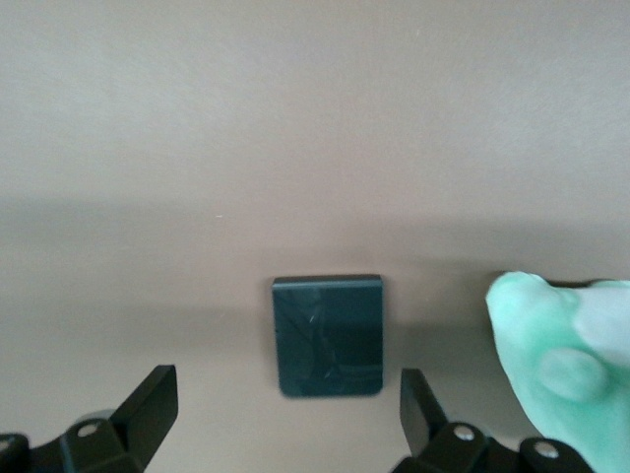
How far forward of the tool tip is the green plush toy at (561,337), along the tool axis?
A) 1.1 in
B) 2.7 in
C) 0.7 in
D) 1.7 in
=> C) 0.7 in
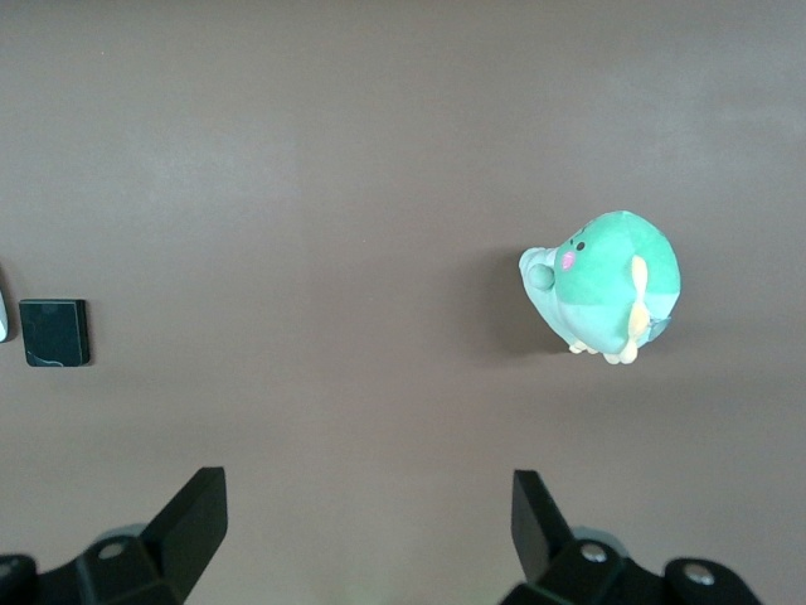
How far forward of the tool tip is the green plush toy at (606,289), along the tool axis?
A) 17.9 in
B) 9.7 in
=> B) 9.7 in
